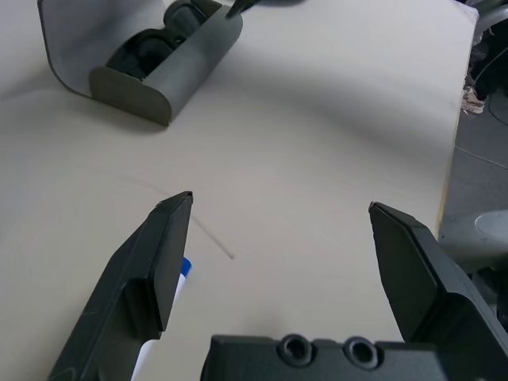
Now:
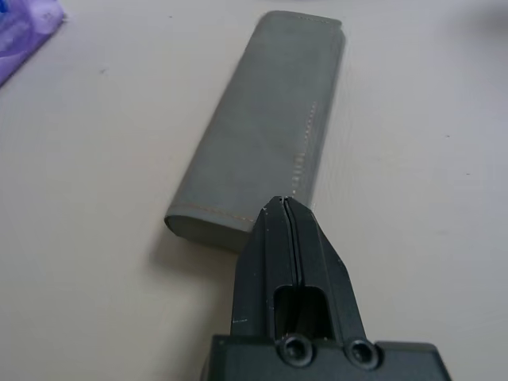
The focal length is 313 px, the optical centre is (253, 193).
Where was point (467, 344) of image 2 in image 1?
[267, 184]
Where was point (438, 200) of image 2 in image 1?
[276, 124]
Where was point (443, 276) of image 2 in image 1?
[265, 156]
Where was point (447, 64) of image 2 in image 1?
[309, 66]
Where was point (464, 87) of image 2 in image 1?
[315, 79]
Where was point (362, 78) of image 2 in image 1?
[253, 59]
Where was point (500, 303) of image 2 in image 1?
[292, 172]
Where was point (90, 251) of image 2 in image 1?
[34, 100]
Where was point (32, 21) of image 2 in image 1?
out of view
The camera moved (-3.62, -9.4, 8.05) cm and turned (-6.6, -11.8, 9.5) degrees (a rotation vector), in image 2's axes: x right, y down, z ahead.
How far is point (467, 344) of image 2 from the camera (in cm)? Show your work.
Same point in image 1: (267, 184)
Lens distortion: small
Without the rotation = (267, 184) rotated by (6.6, 11.8, -9.5) degrees = (329, 139)
Shift in y = 139 - 344 = -205 px
Pixels from centre = 139 - 193 = -54 px
Depth = (focal length · move down - pixels from centre · move ahead) / shift = (313 · (-9.4) - (-54) · 8.05) / (-205) = (-2942.2 - (-434.7)) / (-205) = -2507.5 / (-205) = 12.2 cm
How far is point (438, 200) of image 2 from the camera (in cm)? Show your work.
Same point in image 1: (276, 124)
Lens distortion: small
Without the rotation = (276, 124) rotated by (6.6, 11.8, -9.5) degrees = (329, 73)
Shift in y = 73 - 200 = -127 px
Pixels from centre = 73 - 193 = -120 px
Depth = (focal length · move down - pixels from centre · move ahead) / shift = (313 · (-9.4) - (-120) · 8.05) / (-127) = (-2942.2 - (-966)) / (-127) = -1976.2 / (-127) = 15.6 cm
